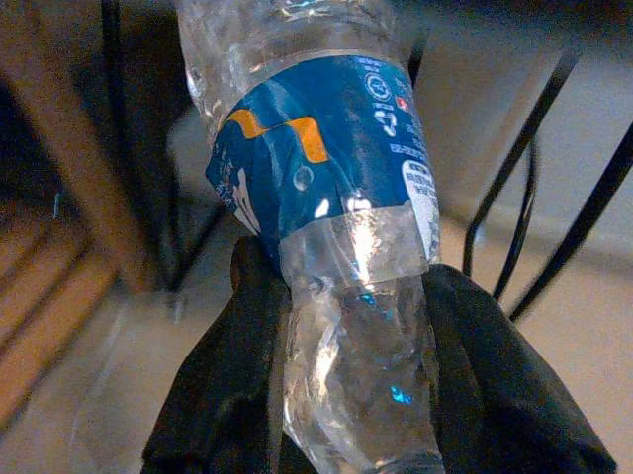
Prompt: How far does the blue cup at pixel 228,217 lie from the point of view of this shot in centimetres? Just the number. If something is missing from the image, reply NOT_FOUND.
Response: NOT_FOUND

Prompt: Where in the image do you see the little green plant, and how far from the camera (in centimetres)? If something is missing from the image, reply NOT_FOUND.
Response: NOT_FOUND

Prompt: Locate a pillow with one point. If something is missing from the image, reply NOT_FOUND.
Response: NOT_FOUND

Prompt: Is the gap between the camera and the spot at pixel 237,129 smaller than 6 cm?
Response: no

Prompt: In this picture, how far from the camera is the blue label at pixel 326,157 in centimetres? Just the number. If something is missing from the image, reply NOT_FOUND.
Response: 8.1

